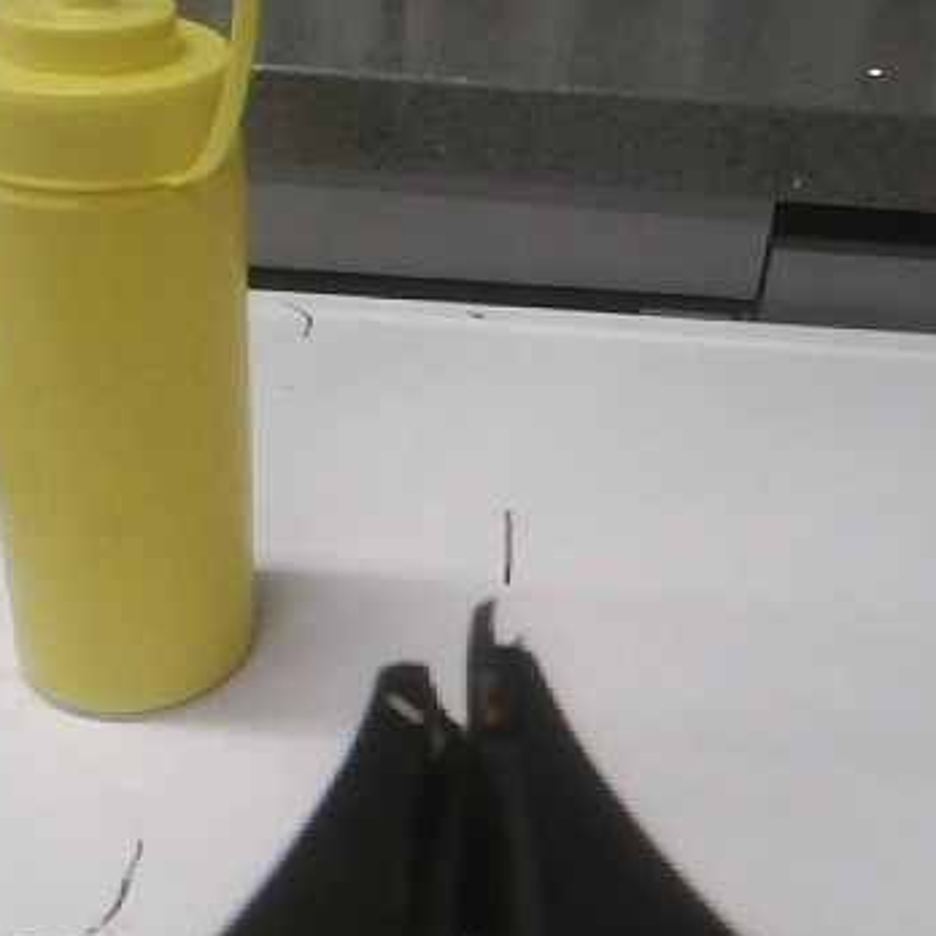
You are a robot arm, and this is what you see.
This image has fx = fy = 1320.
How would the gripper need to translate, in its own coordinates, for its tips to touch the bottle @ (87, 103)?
To bring the fingertips to the bottle, the gripper must move 71 mm left, 34 mm up and 160 mm forward.
